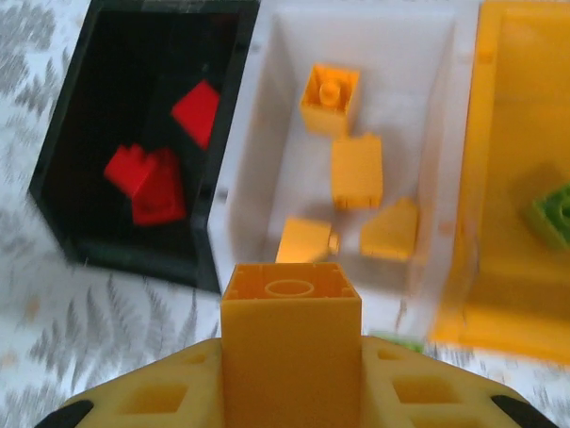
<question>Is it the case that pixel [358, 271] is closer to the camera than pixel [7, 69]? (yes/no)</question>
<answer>yes</answer>
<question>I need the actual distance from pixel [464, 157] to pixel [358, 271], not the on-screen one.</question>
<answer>0.104 m</answer>
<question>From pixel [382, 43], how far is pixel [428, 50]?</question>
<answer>0.027 m</answer>
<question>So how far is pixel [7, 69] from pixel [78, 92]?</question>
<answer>0.195 m</answer>
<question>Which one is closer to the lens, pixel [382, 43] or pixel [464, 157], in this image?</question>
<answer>pixel [464, 157]</answer>
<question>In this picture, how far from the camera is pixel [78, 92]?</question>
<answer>0.236 m</answer>
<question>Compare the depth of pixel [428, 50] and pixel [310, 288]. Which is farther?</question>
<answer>pixel [428, 50]</answer>
